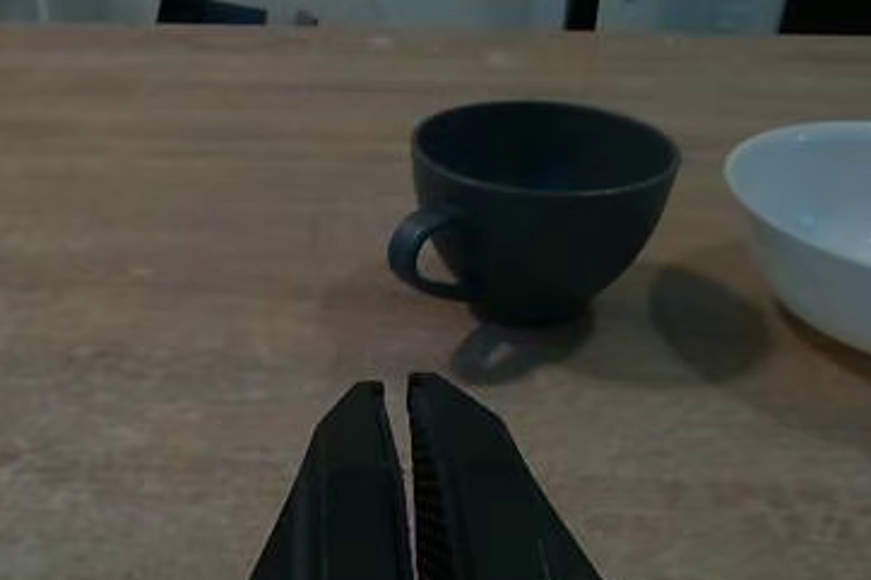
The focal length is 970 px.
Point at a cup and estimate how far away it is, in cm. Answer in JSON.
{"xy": [499, 188], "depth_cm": 30.3}
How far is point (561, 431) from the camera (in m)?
0.30
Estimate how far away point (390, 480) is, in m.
0.08
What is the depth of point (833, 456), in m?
0.28
